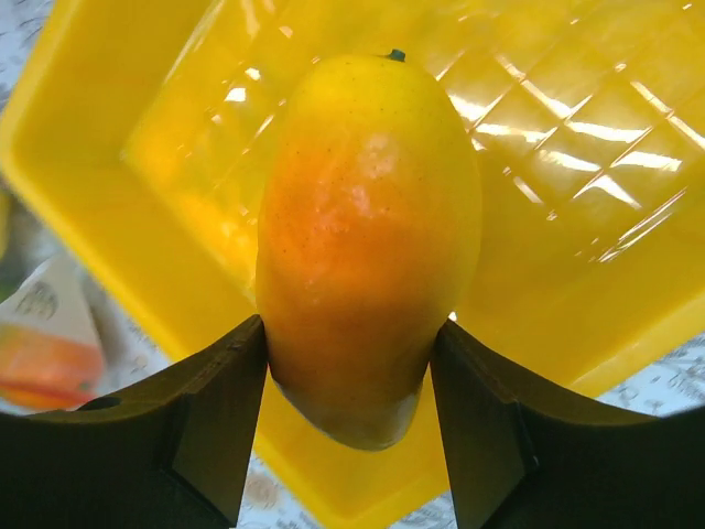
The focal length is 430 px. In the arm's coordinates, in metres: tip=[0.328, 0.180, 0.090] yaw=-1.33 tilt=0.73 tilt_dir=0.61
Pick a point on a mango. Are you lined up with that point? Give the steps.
Mango: at (368, 228)
Where the gripper would land if it went straight down: (348, 325)
Error right in the image ≈ 0.016 m
Error up in the image ≈ 0.037 m
Image right, in the arm's axes = (cos(yaw), sin(yaw)) = (cos(-1.33), sin(-1.33)) = (0.238, -0.971)
Image up, in the arm's axes = (-sin(yaw), cos(yaw)) = (0.971, 0.238)
Move = error right × image right + error up × image up = 0.016 × (0.238, -0.971) + 0.037 × (0.971, 0.238) = (0.040, -0.007) m
Target = tip + move = (0.328, 0.180) + (0.040, -0.007) = (0.368, 0.173) m
Distance to move = √(0.040² + (-0.007)²) = 0.041 m
Lined up (within 0.02 m)? 0.041 ≥ 0.02, so no
